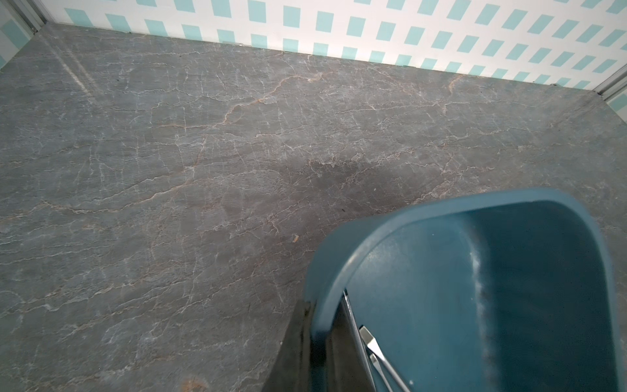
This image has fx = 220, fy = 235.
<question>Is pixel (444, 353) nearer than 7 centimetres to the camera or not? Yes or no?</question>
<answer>No.</answer>
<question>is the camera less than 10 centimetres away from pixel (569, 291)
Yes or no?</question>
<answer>No.</answer>
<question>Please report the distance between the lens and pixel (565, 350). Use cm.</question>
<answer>13.4 centimetres.</answer>
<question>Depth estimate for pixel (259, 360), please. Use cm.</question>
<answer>18.7 centimetres.</answer>
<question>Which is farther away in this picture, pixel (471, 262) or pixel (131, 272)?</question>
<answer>Pixel (131, 272).</answer>
